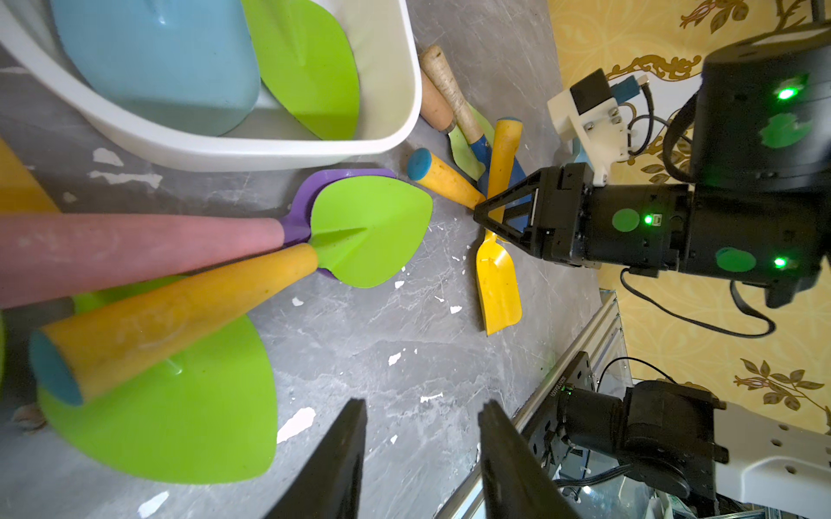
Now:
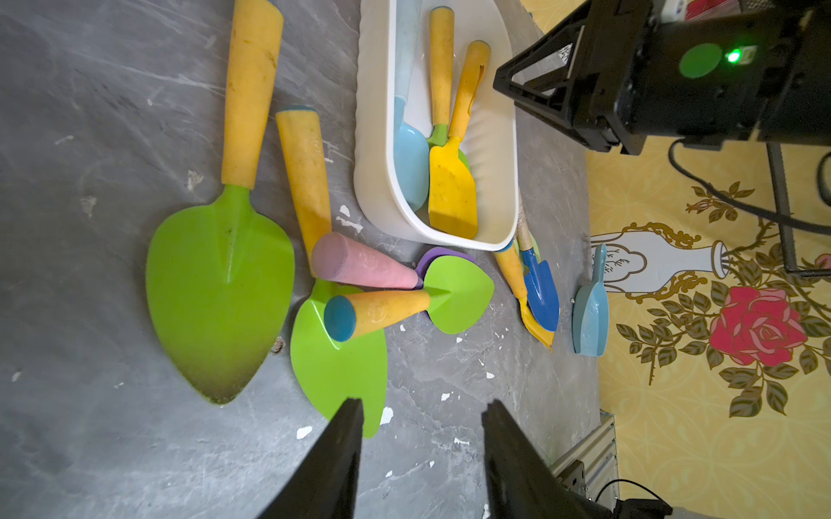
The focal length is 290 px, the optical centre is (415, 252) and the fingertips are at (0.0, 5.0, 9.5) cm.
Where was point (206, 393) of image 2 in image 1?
out of view
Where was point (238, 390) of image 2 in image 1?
out of view
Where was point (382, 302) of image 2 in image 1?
[169, 304]
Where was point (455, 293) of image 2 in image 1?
[375, 227]
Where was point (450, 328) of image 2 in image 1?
[371, 279]
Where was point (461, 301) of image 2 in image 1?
[386, 234]
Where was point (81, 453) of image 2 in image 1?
out of view
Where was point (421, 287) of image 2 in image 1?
[303, 240]
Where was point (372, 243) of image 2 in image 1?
[191, 198]
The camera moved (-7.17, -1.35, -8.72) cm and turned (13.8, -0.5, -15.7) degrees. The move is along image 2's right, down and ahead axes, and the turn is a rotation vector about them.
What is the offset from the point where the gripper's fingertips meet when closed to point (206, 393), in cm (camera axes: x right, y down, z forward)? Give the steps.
In image 1: out of view, so can't triangulate
Estimated depth ≈ 15.3 cm
Right of the camera ≈ -11.1 cm
Down from the camera ≈ 7.0 cm
Offset = (right, down, depth) − fingertips = (-11.1, 7.0, 15.3) − (0.0, 5.0, 9.5) = (-11.1, 2.0, 5.8) cm
Between the fingers? no
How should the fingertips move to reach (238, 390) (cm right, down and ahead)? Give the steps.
In image 1: out of view, so can't triangulate
Estimated depth ≈ 16.0 cm
Right of the camera ≈ -9.8 cm
Down from the camera ≈ 7.2 cm
Offset = (right, down, depth) − fingertips = (-9.8, 7.2, 16.0) − (0.0, 5.0, 9.5) = (-9.8, 2.2, 6.5) cm
Between the fingers? no
